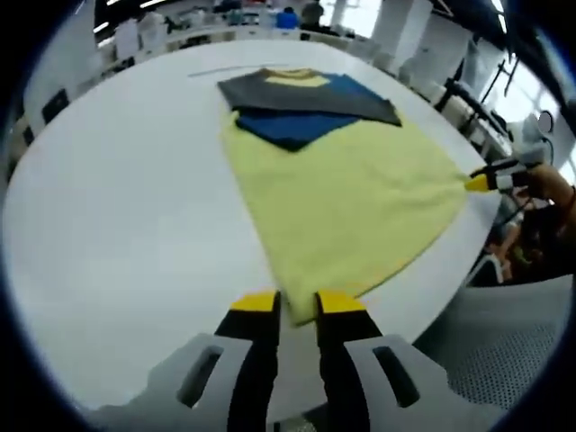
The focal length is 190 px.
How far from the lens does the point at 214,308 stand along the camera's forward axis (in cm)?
10.9

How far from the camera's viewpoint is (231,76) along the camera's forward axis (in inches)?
12.46

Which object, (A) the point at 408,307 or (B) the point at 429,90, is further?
(B) the point at 429,90

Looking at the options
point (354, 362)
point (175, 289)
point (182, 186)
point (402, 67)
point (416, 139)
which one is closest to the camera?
point (354, 362)

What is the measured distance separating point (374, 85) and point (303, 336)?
0.576 meters

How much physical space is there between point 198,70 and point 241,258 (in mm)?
484

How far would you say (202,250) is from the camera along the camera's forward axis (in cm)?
12.9

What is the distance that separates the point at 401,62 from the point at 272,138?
12.889ft

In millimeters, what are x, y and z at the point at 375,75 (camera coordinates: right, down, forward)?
(295, -497, 524)

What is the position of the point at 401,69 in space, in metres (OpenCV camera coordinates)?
(1.928, -2.555, 2.338)

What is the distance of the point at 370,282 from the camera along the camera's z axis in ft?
0.441

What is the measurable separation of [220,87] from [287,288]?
333 millimetres

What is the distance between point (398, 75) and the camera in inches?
95.18

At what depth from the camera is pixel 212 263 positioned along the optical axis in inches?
4.93

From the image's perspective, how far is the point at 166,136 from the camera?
0.625ft

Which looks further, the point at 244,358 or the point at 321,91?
the point at 321,91

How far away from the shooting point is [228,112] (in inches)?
8.95

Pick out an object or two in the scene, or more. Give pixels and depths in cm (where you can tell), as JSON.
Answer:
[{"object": "white counter", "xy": [117, 225]}, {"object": "garment", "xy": [351, 193], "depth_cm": 17.9}]
